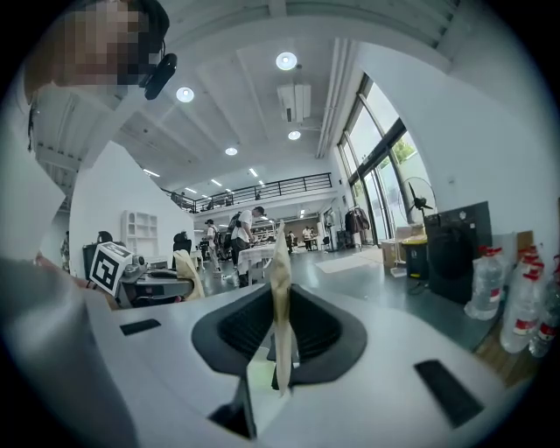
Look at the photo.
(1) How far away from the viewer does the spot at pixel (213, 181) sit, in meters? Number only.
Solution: 7.169
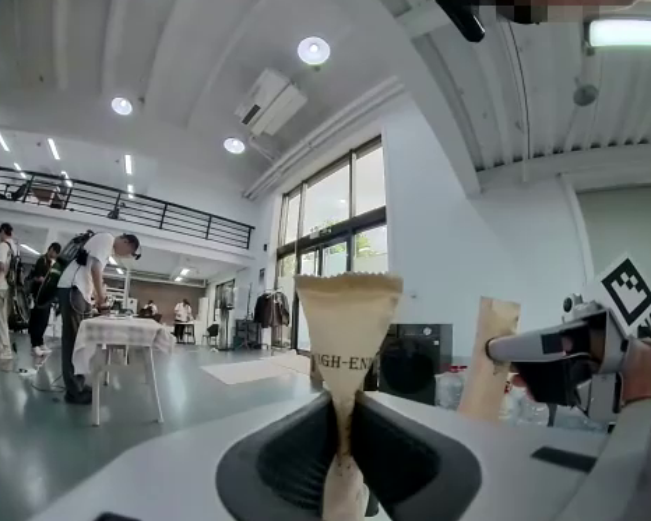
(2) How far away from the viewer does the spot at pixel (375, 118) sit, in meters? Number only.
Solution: 3.708
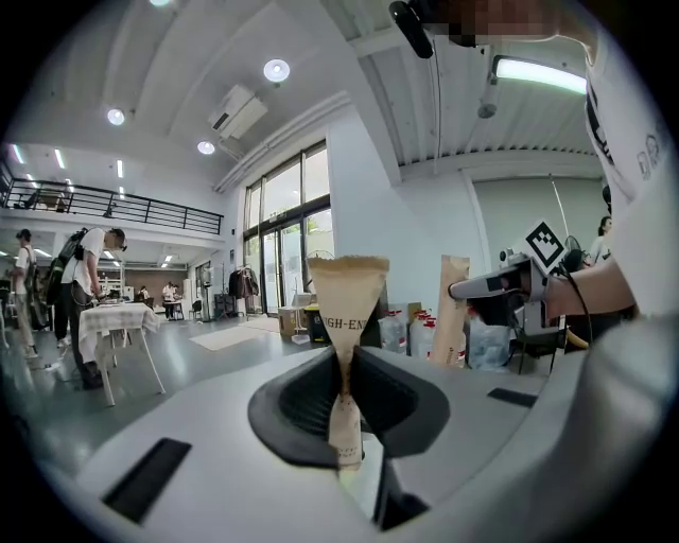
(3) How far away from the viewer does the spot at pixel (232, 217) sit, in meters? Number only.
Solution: 4.558
